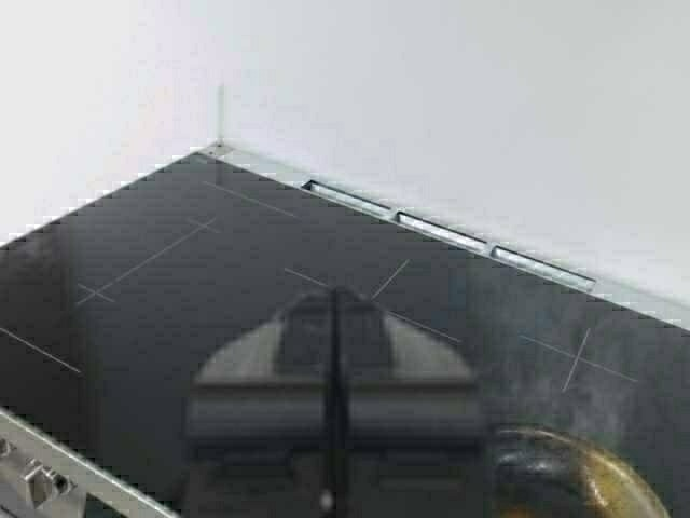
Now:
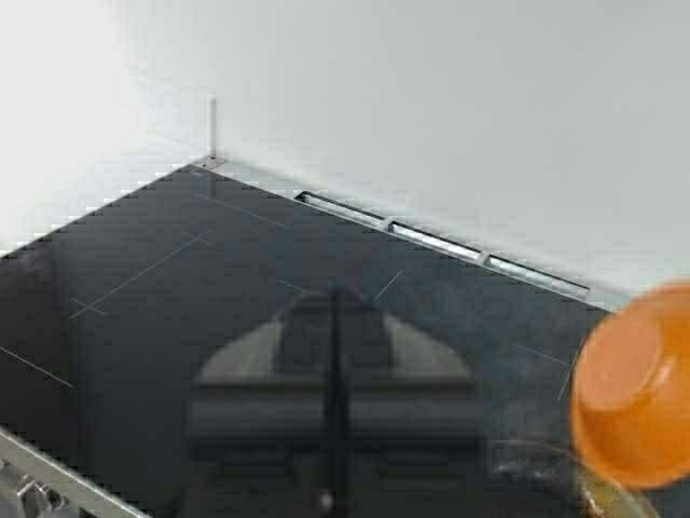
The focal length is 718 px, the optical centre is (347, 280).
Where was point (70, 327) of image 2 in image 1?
[78, 313]
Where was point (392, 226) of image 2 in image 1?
[400, 216]
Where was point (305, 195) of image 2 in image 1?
[313, 185]
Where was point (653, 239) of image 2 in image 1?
[663, 232]
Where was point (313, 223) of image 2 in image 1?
[320, 213]
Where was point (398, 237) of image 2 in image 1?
[407, 229]
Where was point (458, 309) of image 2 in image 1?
[465, 300]
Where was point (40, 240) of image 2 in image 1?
[51, 223]
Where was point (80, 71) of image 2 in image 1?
[89, 59]
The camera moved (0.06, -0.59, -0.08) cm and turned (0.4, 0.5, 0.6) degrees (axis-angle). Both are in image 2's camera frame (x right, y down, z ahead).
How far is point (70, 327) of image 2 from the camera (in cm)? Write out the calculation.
Match in image 1: (78, 313)
Lens distortion: small
Corrected for the turn = (78, 313) rotated by (-0.4, -0.5, -0.6) degrees = (71, 321)
Shift in y = 321 - 327 = -6 px, too small to triangulate
Estimated depth: about 69.8 cm
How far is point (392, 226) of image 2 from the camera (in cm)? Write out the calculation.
Match in image 1: (400, 216)
Lens distortion: small
Corrected for the turn = (400, 216) rotated by (-0.4, -0.5, -0.6) degrees = (393, 221)
Shift in y = 221 - 226 = -5 px, too small to triangulate
Estimated depth: about 95.4 cm
